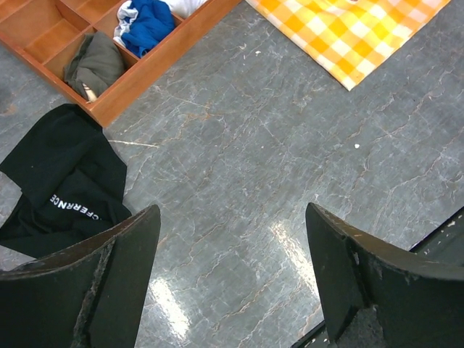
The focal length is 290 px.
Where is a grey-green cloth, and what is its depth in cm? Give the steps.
Position in the image: (95, 61)
Endpoints: (73, 88), (113, 43)
Apparent size = √((113 − 73)² + (88 − 43)²) = 60 px
Actual size ≈ 7.6 cm
Depth = focal length × actual size / apparent size = 290 × 7.6 / 60 = 36.7 cm
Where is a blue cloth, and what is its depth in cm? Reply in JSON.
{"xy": [148, 22], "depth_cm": 36.8}
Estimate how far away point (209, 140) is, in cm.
38.3
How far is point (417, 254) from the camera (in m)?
0.364
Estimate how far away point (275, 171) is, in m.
0.379
